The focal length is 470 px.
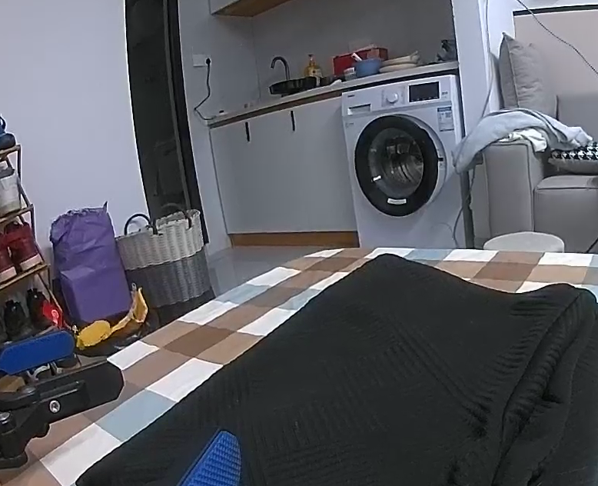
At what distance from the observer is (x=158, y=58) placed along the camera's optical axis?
3028 millimetres

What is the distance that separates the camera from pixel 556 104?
2063 millimetres

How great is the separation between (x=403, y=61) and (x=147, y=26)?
1.84 metres

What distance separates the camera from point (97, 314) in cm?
174.3

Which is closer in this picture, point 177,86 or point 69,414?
point 69,414

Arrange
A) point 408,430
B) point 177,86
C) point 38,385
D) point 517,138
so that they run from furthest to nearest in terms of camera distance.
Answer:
point 177,86, point 517,138, point 408,430, point 38,385

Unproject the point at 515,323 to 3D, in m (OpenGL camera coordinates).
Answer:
(0.161, -0.059, -0.323)

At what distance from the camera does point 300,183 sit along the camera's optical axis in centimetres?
284.5

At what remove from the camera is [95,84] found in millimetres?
2009

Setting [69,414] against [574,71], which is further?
[574,71]

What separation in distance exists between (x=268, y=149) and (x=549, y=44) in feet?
5.77

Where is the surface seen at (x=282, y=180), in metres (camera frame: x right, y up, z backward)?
(-0.112, 0.388, -2.938)

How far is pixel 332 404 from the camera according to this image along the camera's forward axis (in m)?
0.28

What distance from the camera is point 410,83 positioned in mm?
2114

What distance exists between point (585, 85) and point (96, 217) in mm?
2349

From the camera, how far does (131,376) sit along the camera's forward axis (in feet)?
1.50

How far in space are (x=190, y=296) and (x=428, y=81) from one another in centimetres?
140.5

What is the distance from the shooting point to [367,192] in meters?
2.35

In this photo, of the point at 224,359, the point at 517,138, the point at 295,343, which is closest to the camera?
the point at 295,343

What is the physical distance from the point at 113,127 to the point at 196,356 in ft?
6.31

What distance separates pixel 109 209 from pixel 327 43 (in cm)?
182.0

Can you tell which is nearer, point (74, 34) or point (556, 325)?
point (556, 325)

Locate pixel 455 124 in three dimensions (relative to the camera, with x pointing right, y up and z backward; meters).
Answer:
(0.679, 0.547, -2.007)
